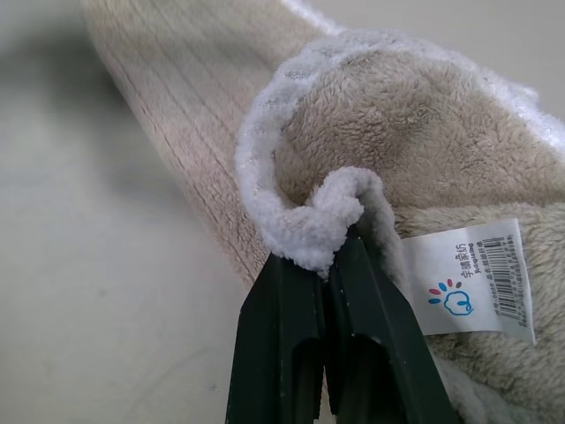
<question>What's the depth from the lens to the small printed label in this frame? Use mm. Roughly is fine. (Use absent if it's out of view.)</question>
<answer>87mm</answer>
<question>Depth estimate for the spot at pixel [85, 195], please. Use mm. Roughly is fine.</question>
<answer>157mm</answer>
